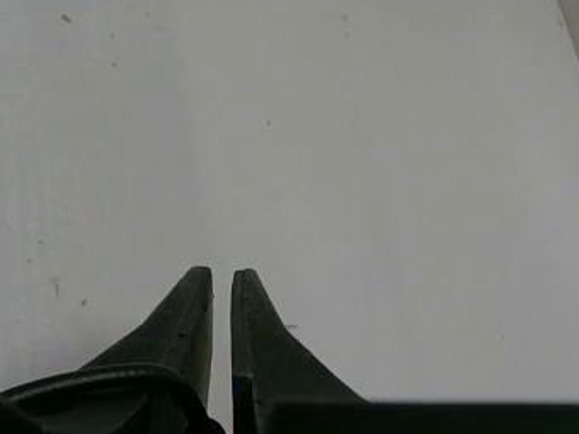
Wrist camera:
Q1. Distance of the surface at column 84, row 154 from the lens? No need to be exact.
A1. ~19 cm

Q2. what is distance of the surface at column 332, row 257 to the camera
No need to be exact.
A2. ~25 cm

Q3. Give the range difference of the surface at column 160, row 9 relative to the surface at column 166, row 314. No need to be exact.
A3. ~12 cm

